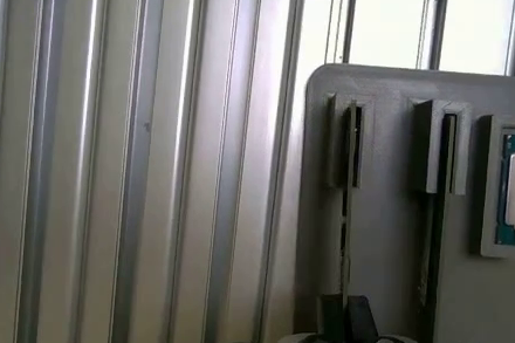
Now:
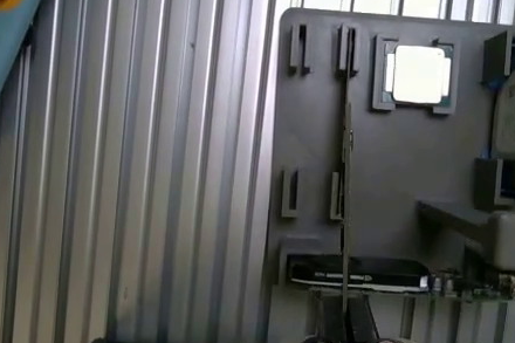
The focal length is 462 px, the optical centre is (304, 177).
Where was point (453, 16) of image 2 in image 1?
out of view
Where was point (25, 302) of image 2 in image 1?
out of view
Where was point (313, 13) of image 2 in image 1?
[370, 74]
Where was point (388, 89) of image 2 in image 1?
[509, 220]
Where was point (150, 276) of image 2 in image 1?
out of view
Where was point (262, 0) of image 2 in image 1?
[274, 42]
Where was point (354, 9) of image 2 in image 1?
[441, 65]
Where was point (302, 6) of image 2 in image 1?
[348, 57]
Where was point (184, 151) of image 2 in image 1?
[131, 320]
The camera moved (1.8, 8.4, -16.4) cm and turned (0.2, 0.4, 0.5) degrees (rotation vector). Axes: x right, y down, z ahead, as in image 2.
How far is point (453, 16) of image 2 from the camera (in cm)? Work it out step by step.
In image 1: out of view, so can't triangulate
Depth ≈ 36.8 cm
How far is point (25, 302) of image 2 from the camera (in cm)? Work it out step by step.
In image 1: out of view, so can't triangulate
Depth ≈ 35.7 cm
